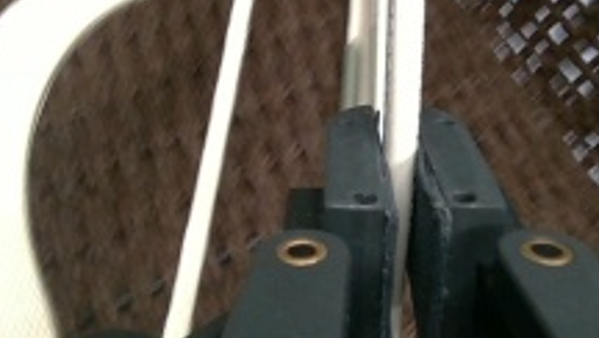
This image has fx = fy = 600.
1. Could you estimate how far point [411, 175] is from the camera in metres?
0.089 metres
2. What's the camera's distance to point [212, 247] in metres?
0.215 metres
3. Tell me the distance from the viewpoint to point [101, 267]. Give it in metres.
0.209 metres
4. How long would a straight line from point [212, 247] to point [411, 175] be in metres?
0.136 metres
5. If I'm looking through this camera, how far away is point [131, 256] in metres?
0.212 metres
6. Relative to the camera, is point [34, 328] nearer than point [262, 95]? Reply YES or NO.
YES
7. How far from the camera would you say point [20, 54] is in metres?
0.154 metres
